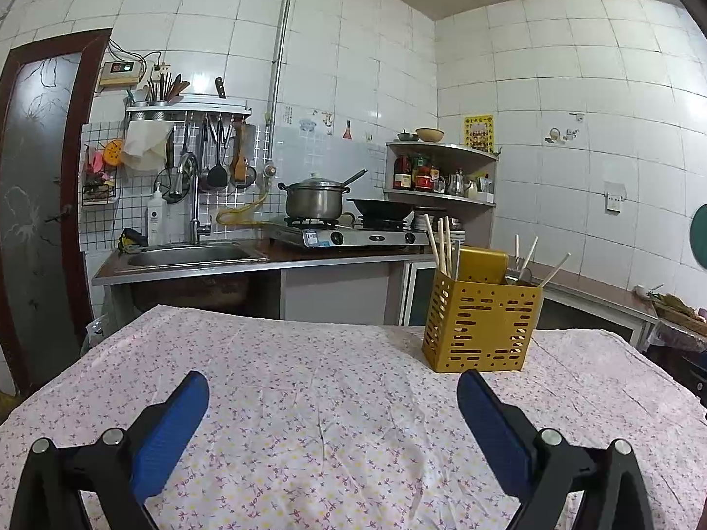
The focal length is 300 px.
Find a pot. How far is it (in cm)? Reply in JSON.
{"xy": [316, 197], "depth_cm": 118.7}
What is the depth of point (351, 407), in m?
0.30
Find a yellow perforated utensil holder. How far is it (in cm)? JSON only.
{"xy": [478, 325], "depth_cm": 36.2}
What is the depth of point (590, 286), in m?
1.01
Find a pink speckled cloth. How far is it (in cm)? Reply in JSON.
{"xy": [332, 475], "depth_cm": 21.2}
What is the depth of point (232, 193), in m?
1.33
